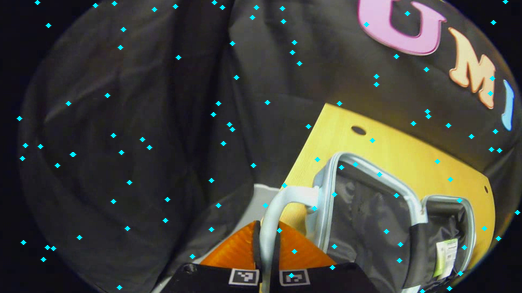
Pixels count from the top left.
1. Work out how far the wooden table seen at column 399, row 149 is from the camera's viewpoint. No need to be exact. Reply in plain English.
Measured from the camera, the wooden table seen at column 399, row 149 is 44 cm away.
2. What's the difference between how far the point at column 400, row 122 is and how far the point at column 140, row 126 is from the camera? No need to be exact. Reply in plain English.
With the point at column 140, row 126 set to zero depth, the point at column 400, row 122 sits at 15 cm.
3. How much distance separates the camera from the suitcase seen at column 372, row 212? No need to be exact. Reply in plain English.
The range from the camera to the suitcase seen at column 372, row 212 is 23 cm.
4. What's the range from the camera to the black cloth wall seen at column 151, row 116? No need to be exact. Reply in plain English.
Along the camera's viewing axis, the black cloth wall seen at column 151, row 116 is 37 cm out.
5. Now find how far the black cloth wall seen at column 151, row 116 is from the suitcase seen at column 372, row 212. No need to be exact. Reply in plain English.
Measured point to point, the suitcase seen at column 372, row 212 and the black cloth wall seen at column 151, row 116 are 54 cm apart.
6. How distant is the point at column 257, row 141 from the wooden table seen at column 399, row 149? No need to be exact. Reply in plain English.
In the real scene, the wooden table seen at column 399, row 149 and the point at column 257, row 141 are separated by 64 cm, point to point.
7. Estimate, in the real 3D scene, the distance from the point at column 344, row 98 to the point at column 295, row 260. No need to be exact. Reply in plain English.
The vector from the point at column 344, row 98 to the point at column 295, row 260 has a length of 64 cm.
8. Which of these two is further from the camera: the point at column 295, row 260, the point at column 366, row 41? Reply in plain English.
Of the point at column 295, row 260 and the point at column 366, row 41, the more remote from the camera is the point at column 366, row 41.
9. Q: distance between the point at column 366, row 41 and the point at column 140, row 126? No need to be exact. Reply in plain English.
Between the point at column 366, row 41 and the point at column 140, row 126, the distance is 71 cm.
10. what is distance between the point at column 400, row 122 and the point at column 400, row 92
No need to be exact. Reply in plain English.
In the real scene, the point at column 400, row 122 and the point at column 400, row 92 are separated by 14 cm, point to point.
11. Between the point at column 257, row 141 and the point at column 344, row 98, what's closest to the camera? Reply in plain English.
For the point at column 257, row 141 versus the point at column 344, row 98, closer to the camera is the point at column 344, row 98.
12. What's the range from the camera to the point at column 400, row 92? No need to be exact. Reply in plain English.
Looking through the camera, the point at column 400, row 92 is about 43 cm away.
